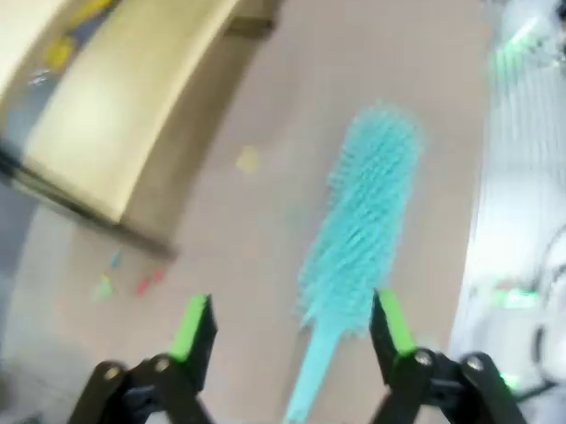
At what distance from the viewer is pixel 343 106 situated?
502 millimetres

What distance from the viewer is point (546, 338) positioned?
32.0 cm

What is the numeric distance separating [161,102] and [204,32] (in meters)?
0.12

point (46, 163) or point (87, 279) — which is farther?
point (87, 279)

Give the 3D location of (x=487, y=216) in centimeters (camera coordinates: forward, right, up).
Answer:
(58.3, 41.1, -0.4)

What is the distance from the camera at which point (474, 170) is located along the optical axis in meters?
0.46

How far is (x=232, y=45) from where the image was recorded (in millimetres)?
562

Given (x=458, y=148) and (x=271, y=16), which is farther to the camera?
(x=271, y=16)

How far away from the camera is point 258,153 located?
0.49 metres

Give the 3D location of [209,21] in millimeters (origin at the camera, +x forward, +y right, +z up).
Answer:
(397, -102, 261)

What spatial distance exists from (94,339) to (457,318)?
0.53 metres

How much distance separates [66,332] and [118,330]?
0.360 feet

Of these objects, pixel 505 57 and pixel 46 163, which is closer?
pixel 46 163

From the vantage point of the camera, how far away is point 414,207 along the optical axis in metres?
0.45

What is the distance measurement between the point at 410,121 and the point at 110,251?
1.693 ft

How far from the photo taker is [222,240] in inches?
17.93

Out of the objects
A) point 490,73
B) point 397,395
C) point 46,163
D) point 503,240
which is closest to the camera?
point 397,395

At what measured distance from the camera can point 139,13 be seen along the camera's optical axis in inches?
16.33

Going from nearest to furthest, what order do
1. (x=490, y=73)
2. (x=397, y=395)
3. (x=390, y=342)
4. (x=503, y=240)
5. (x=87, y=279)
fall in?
(x=397, y=395) → (x=390, y=342) → (x=87, y=279) → (x=503, y=240) → (x=490, y=73)

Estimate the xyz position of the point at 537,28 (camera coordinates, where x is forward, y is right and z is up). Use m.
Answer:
(0.609, 0.683, 0.513)

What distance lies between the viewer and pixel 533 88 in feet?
2.16

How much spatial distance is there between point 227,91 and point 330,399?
493mm

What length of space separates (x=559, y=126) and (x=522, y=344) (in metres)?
0.61
